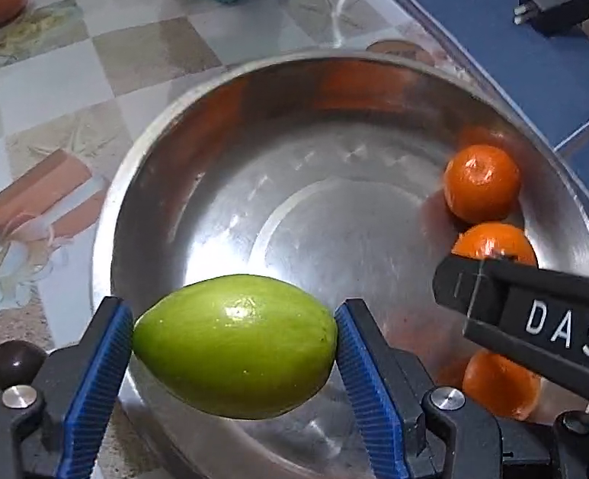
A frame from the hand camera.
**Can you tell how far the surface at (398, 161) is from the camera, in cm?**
Roughly 24.4 centimetres.

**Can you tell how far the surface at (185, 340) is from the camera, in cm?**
Roughly 10.9 centimetres.

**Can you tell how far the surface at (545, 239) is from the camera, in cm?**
Roughly 22.4 centimetres.

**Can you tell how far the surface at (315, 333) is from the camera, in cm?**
Roughly 11.4 centimetres.

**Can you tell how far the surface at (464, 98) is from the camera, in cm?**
Roughly 23.6 centimetres.

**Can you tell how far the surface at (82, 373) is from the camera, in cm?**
Roughly 8.3 centimetres.

